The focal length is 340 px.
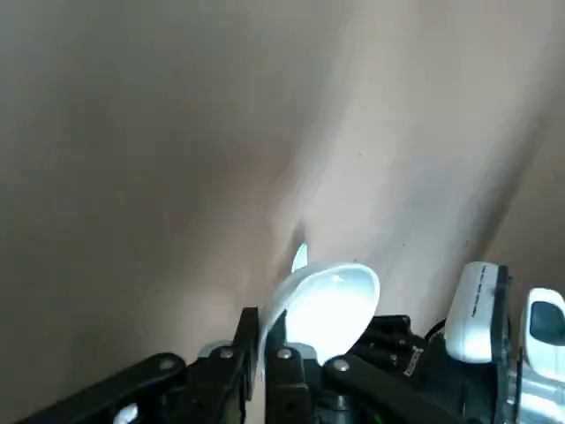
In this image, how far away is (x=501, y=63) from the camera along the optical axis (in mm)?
439

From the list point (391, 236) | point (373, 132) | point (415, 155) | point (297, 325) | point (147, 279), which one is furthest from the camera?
point (391, 236)

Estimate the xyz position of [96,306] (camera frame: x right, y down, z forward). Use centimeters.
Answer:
(-15.7, 7.6, 28.6)

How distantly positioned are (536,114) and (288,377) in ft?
2.024

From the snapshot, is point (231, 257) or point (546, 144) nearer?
point (231, 257)

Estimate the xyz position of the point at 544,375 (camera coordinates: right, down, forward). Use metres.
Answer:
(0.155, 0.094, 0.202)

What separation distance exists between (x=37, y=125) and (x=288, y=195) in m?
0.209

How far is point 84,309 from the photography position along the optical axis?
11.07 inches

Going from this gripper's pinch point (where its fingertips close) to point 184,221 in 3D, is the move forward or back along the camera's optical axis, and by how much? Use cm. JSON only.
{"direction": "forward", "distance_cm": 14.2}

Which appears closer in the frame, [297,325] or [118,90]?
[297,325]

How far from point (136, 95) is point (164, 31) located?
0.160 feet

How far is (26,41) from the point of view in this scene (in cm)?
20.4

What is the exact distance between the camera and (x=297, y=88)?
305mm

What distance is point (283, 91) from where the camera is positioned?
30.0cm

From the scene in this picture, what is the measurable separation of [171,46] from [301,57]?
11.1 cm

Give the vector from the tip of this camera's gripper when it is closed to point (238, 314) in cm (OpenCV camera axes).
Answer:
(-4.0, 5.5, 21.2)

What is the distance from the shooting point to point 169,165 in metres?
0.274

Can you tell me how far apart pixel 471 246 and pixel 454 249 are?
0.050 meters

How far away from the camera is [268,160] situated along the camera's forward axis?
1.042 feet

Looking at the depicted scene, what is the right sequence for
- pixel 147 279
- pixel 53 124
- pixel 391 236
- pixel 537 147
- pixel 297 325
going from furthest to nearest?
pixel 537 147
pixel 391 236
pixel 147 279
pixel 53 124
pixel 297 325

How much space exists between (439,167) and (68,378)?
0.471m

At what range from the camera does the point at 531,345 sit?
0.696 feet

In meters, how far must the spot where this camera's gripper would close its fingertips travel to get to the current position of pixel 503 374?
0.148

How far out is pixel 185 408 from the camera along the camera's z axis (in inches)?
3.04

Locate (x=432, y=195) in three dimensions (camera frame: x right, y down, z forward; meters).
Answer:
(0.202, -0.029, 0.467)

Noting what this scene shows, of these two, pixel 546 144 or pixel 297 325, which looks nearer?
pixel 297 325

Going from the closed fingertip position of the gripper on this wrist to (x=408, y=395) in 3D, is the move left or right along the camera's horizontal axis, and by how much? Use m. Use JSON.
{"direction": "right", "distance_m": 0.041}
